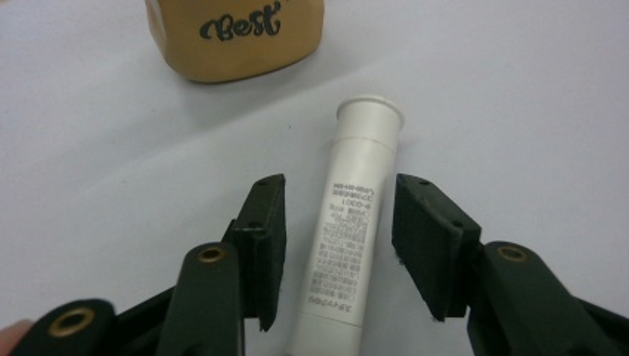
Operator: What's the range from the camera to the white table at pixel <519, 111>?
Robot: 142 millimetres
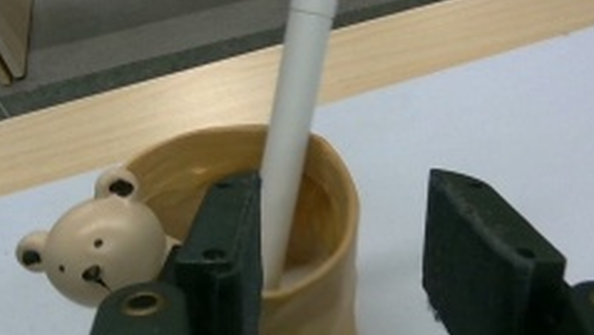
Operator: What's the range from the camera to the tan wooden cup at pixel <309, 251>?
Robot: 212 millimetres
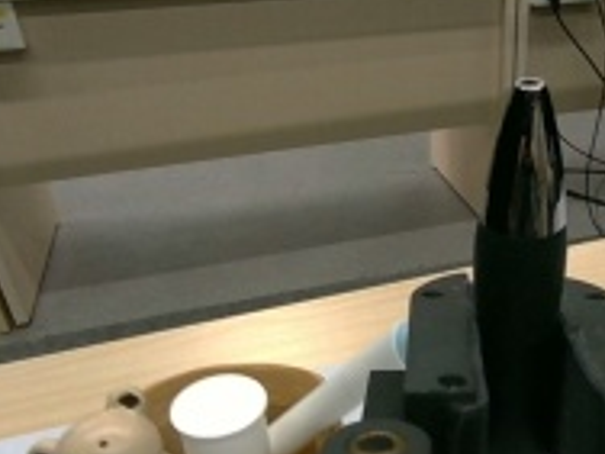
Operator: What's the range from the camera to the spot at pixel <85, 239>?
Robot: 2099 millimetres
